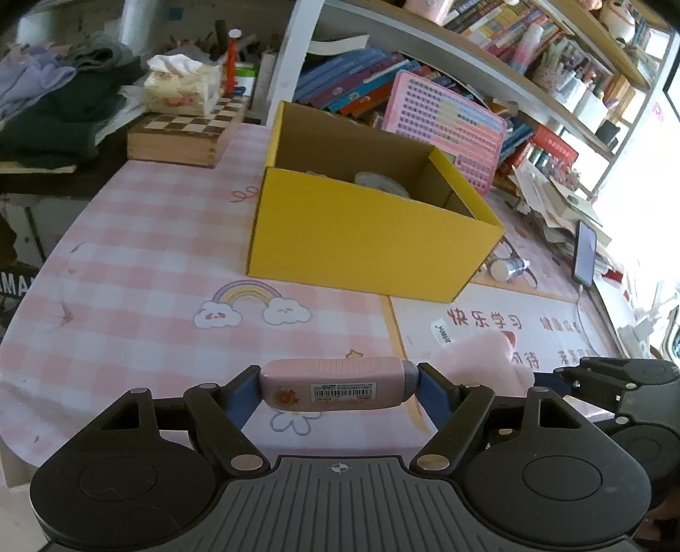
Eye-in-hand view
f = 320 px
From the camera's point of view, is the chessboard box at 183,136 or the yellow cardboard box at 370,251 farther away? The chessboard box
Going by depth from the camera, is the pink tube at 336,384 the nearer one relative to the phone at 585,255? Yes
Check whether the distance from the camera to pixel 183,199 exceeds 10 cm. Yes
